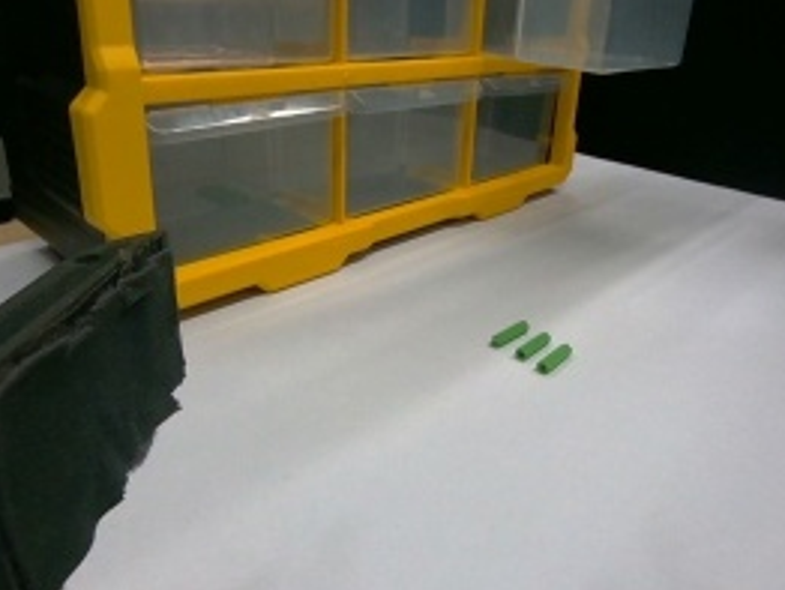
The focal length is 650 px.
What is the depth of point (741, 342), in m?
0.345
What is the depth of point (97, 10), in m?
0.259
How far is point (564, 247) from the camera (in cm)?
45.4
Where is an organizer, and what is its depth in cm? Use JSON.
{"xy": [265, 103], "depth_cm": 33.1}
